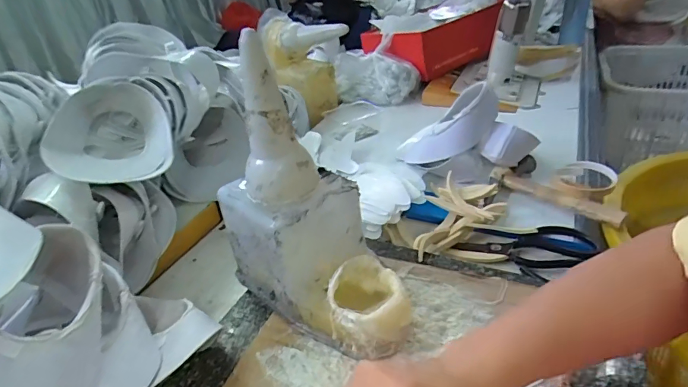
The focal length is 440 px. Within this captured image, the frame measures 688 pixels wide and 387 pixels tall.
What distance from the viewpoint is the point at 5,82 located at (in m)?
0.53

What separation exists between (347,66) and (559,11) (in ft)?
2.92

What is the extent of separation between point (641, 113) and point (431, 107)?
2.593 ft

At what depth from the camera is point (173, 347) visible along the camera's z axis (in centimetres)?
37.0

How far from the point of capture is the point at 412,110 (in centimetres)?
90.9

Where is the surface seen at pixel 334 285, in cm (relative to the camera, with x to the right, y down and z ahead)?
(-0.8, 8.3, 39.1)

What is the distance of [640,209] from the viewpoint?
0.70m

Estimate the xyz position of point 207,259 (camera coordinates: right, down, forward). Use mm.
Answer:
(-178, 86, 568)

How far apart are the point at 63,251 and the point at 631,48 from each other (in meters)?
1.81

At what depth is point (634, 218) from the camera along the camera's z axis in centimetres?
71.0

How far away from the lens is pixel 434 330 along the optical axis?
1.356ft

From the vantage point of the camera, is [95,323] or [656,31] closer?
[95,323]

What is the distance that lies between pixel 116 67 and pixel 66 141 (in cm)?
15.1

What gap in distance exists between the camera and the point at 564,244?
0.53m

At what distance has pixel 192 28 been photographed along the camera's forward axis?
265.9cm

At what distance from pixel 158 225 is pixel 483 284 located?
398 millimetres

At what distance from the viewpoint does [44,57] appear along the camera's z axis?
2076 mm

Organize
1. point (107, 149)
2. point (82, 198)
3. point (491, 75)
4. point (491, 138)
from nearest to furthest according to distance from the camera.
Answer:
point (82, 198) < point (107, 149) < point (491, 138) < point (491, 75)

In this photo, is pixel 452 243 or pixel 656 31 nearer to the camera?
pixel 452 243

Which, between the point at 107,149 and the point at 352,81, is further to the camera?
the point at 352,81

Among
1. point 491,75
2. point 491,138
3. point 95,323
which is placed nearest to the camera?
point 95,323

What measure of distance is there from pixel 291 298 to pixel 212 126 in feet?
1.40

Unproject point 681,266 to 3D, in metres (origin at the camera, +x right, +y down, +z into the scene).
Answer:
(0.227, 0.049, 0.293)
